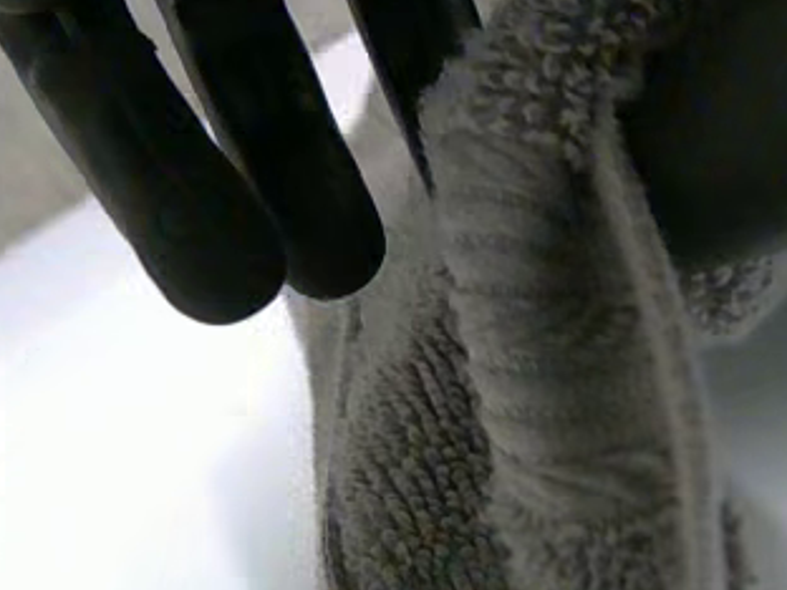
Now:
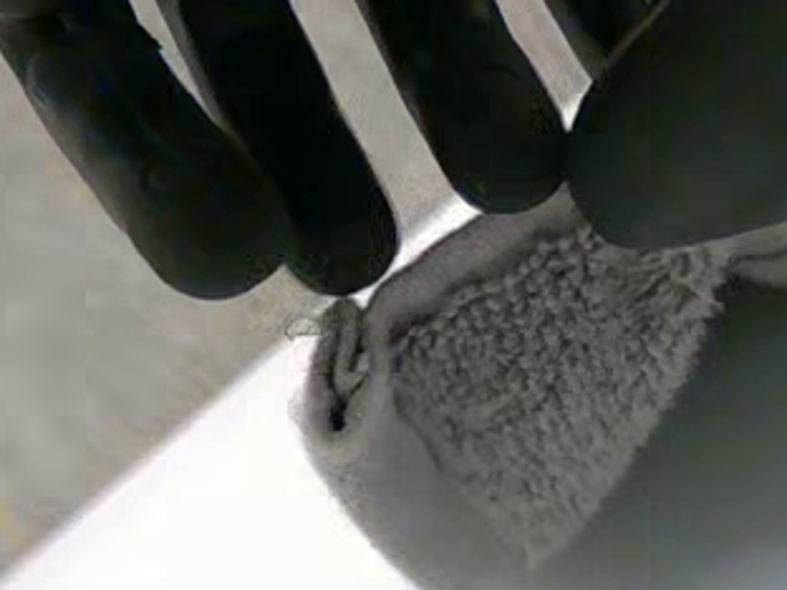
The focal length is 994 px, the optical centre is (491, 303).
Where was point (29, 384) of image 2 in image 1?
out of view
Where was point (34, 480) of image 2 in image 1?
out of view
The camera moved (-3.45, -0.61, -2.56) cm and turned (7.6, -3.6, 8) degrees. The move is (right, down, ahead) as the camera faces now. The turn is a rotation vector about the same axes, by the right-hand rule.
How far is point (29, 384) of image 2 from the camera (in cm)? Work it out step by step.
In image 1: out of view, so can't triangulate
Depth by eye ≈ 59.8 cm
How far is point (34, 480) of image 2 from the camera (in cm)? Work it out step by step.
In image 1: out of view, so can't triangulate
Depth by eye ≈ 61.0 cm
